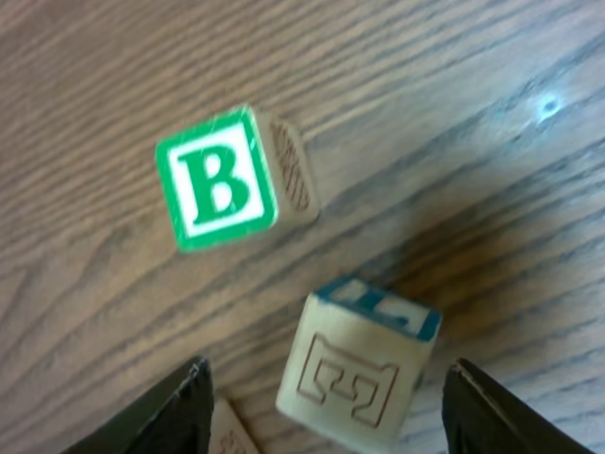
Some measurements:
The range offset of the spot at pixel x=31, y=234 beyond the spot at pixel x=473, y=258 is 6.3 cm.
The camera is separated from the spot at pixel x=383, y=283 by 12.2 cm.
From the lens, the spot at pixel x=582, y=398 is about 10.4 cm away.
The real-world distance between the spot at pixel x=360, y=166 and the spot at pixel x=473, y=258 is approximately 4.1 cm.
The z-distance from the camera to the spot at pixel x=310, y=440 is 13.3 cm.
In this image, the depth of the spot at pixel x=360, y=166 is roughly 12.3 cm.
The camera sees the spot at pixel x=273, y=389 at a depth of 13.7 cm.
